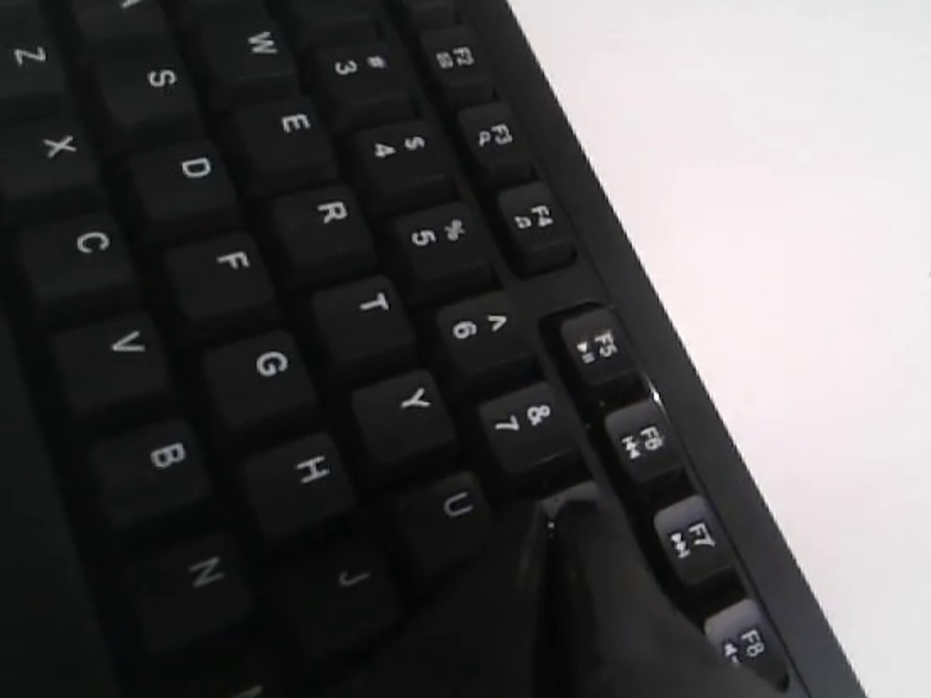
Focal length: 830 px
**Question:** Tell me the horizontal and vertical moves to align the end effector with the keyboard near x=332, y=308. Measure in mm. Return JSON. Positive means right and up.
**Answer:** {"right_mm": -37, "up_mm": 34}

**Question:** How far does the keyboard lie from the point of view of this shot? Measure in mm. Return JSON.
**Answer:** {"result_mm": 143}

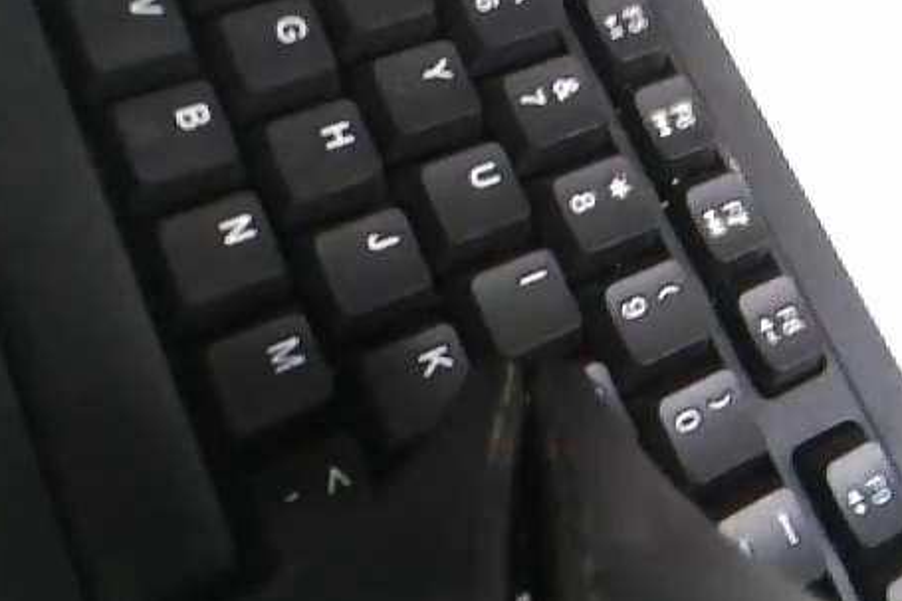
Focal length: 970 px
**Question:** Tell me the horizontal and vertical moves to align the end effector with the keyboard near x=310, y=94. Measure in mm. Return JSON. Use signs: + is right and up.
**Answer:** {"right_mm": -33, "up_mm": 37}

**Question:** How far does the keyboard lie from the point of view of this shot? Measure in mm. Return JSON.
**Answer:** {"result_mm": 154}

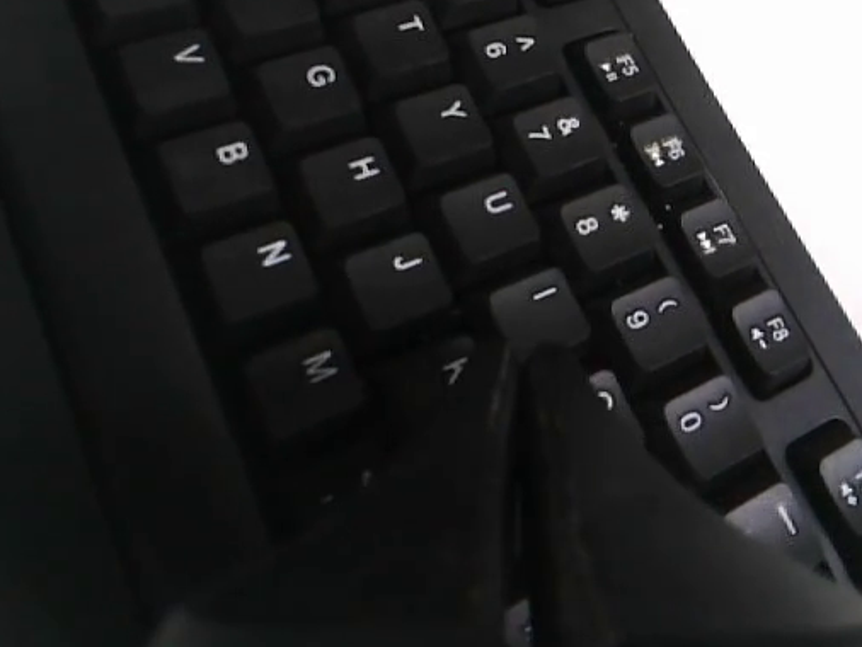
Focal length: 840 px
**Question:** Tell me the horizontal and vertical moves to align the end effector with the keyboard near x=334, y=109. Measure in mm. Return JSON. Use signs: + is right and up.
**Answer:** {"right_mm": -31, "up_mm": 40}

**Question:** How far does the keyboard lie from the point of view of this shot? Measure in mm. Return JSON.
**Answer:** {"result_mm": 145}

